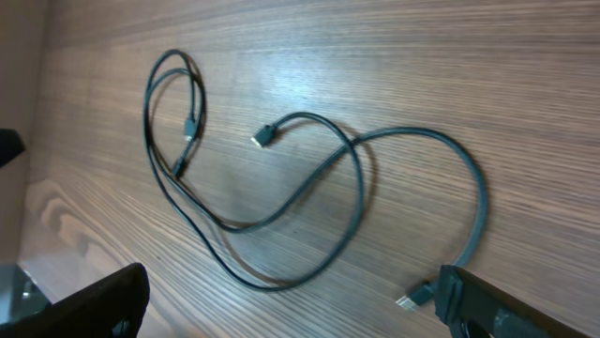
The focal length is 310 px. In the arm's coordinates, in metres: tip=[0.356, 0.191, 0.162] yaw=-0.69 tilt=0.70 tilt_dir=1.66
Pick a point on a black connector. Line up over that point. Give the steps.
Black connector: at (265, 135)
Going straight down, the gripper lands at: (408, 222)
Offset right in the image ~ -0.137 m
Offset up in the image ~ 0.078 m
Image right, in the arm's axes = (cos(yaw), sin(yaw)) = (cos(-0.69), sin(-0.69)) = (0.771, -0.637)
Image up, in the arm's axes = (-sin(yaw), cos(yaw)) = (0.637, 0.771)
Move = offset right * image right + offset up * image up = -0.137 * (0.771, -0.637) + 0.078 * (0.637, 0.771) = (-0.056, 0.147) m
New position = tip + move = (0.356, 0.191) + (-0.056, 0.147) = (0.300, 0.338) m
Length of the move = sqrt((-0.056)**2 + 0.147**2) = 0.157 m
Lined up before the move (within 0.02 m)? 0.157 >= 0.02, so no
